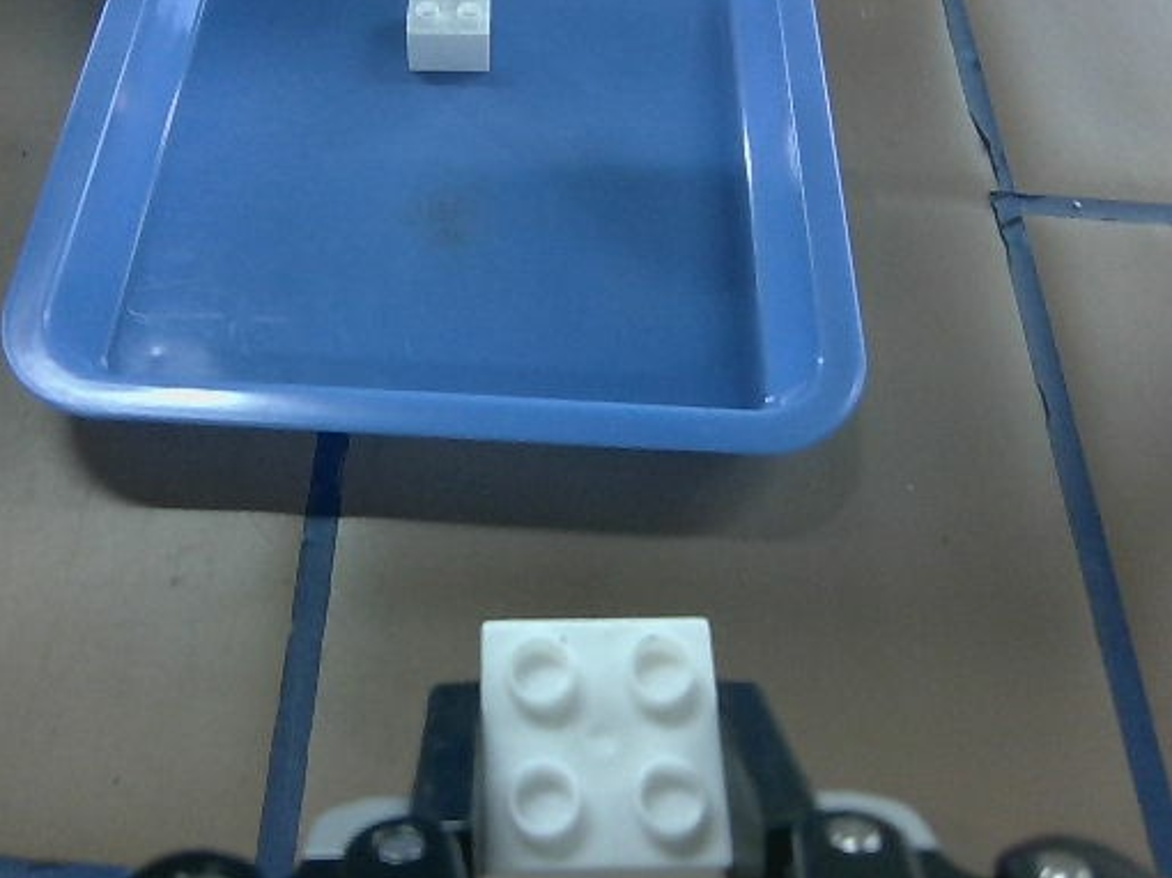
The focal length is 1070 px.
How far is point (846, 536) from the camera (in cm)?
32.8
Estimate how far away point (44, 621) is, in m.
0.306
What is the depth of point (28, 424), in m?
0.338
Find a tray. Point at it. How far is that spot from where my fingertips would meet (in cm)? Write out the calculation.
Where the fingertips would meet: pixel (595, 750), depth ≈ 16.0 cm
Tray: pixel (421, 405), depth ≈ 31.3 cm
Ahead = object depth - fingertip depth = 31.3 - 16.0 = 15.3 cm
Right of the fingertips ≈ -4.0 cm
Down from the fingertips ≈ -4.6 cm
Total distance = sqrt(ahead^2 + right^2 + down^2) = sqrt(15.3^2 + (-4.0)^2 + (-4.6)^2) = 16.5 cm
